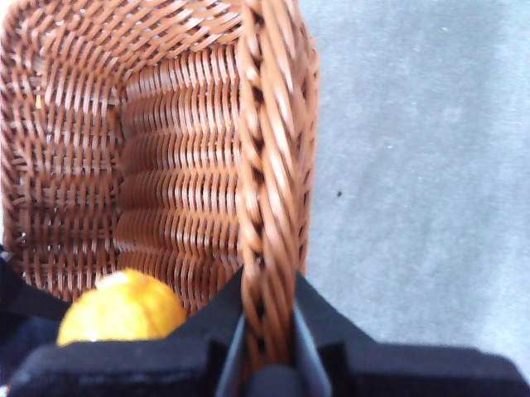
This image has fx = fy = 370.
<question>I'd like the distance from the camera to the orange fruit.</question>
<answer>147 millimetres</answer>
